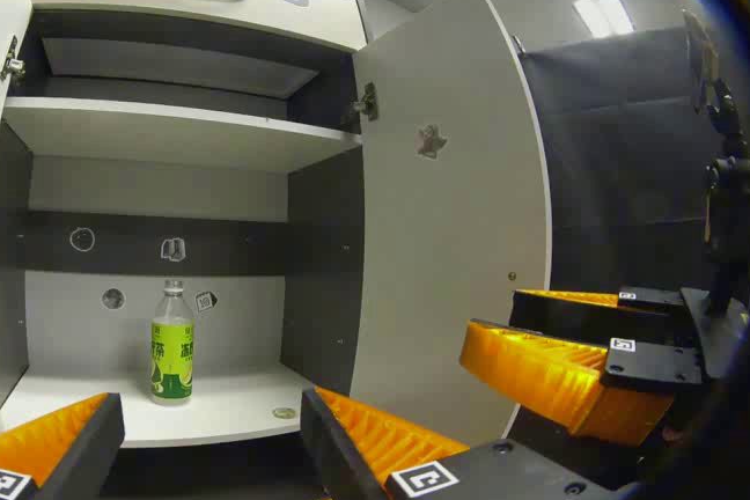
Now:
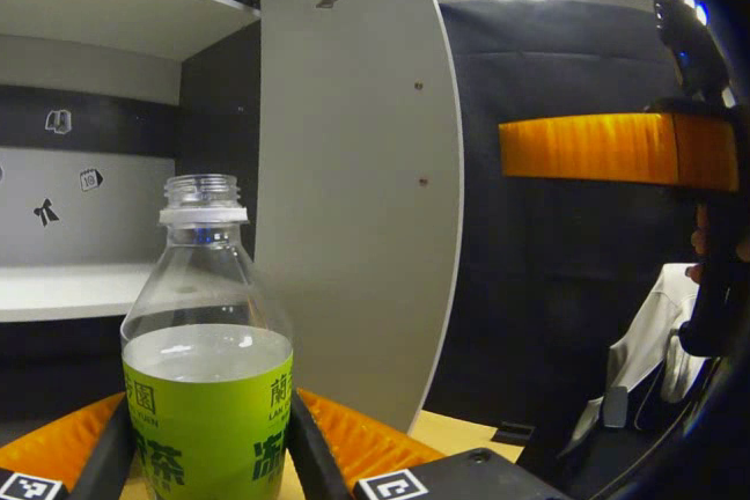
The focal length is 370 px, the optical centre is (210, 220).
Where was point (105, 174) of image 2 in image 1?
[220, 295]
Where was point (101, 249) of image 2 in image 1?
[219, 363]
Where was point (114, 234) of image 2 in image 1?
[230, 349]
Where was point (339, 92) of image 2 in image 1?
[437, 260]
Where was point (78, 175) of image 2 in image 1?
[194, 297]
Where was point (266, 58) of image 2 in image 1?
[369, 201]
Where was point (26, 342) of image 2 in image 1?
hidden
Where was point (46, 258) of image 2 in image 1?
hidden
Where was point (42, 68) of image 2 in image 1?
[150, 195]
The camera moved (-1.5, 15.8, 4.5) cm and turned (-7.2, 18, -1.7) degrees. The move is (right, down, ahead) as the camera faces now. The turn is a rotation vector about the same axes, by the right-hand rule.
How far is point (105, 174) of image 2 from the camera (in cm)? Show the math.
Match in image 1: (220, 295)
Lens distortion: too large to triangulate
Depth by eye ≈ 62.1 cm
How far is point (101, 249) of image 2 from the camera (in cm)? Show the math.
Match in image 1: (219, 363)
Lens distortion: too large to triangulate
Depth by eye ≈ 62.9 cm
